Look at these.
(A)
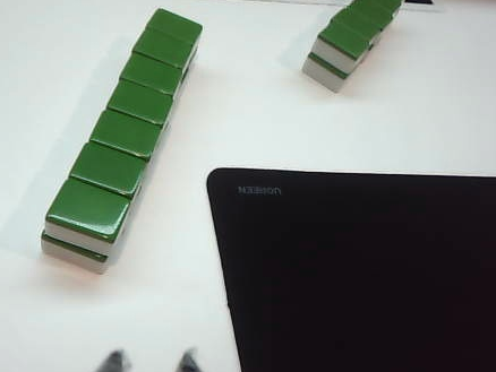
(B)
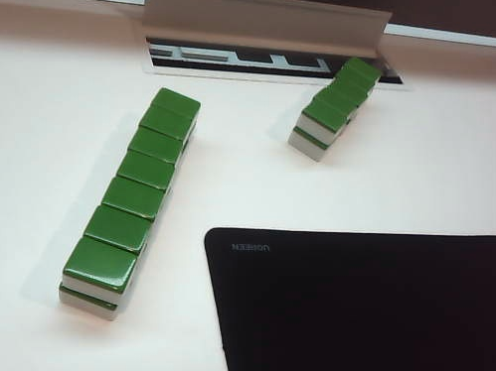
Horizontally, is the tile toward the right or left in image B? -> Left.
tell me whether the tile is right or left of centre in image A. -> Left.
